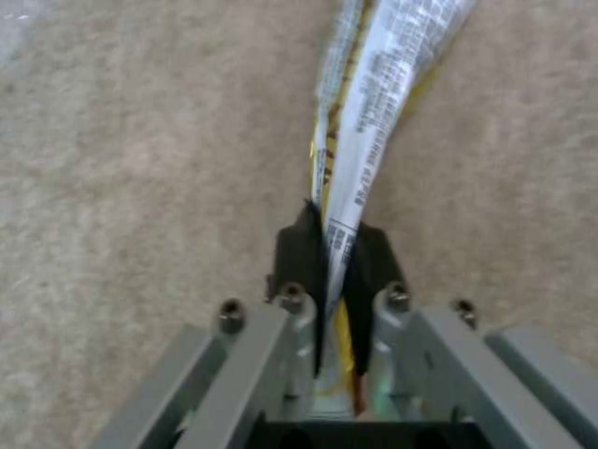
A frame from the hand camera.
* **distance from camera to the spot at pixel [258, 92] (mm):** 141
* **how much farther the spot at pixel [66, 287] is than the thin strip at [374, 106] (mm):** 33
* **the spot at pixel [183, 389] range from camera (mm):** 66
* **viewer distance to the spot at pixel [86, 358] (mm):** 143
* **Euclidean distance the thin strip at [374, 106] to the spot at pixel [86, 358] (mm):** 154
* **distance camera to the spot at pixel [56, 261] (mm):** 145
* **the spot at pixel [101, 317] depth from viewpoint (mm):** 143
